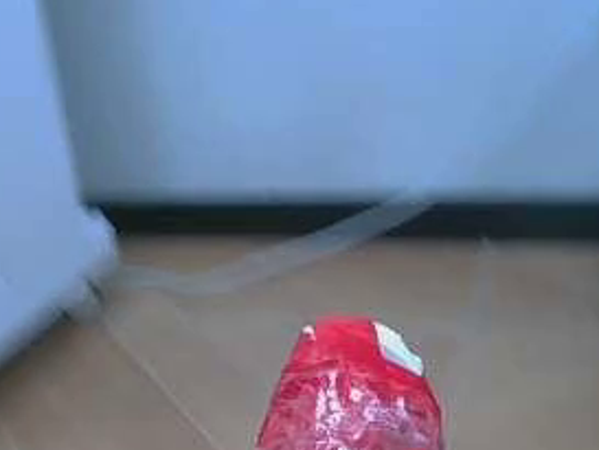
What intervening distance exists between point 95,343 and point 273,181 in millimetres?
308

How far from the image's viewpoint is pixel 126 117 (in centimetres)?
110.8

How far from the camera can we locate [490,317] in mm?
883

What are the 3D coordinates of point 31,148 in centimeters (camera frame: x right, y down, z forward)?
(-23.1, -6.4, 75.6)

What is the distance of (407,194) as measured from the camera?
1029 millimetres

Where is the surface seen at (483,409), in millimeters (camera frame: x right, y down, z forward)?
(156, 156, 711)

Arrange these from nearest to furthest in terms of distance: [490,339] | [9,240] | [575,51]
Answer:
[9,240], [490,339], [575,51]

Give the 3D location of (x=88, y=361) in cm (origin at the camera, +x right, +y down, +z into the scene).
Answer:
(-21.6, 14.0, 87.0)

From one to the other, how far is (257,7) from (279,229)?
260 millimetres

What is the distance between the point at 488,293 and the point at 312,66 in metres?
0.327

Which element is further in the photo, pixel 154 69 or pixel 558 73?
pixel 154 69

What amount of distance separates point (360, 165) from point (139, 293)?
303 millimetres

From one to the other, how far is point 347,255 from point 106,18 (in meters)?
0.406

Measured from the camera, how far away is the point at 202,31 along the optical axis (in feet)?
3.430

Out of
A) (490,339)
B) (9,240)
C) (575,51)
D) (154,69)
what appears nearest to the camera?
(9,240)

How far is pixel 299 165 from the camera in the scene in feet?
3.478

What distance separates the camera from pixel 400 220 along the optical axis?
3.395 ft

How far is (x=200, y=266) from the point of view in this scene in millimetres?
1055

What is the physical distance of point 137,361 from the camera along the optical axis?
2.834 feet

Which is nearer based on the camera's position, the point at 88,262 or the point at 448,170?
the point at 88,262

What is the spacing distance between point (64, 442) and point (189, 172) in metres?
0.461

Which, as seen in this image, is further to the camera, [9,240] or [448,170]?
[448,170]

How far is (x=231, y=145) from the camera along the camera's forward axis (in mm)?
1078
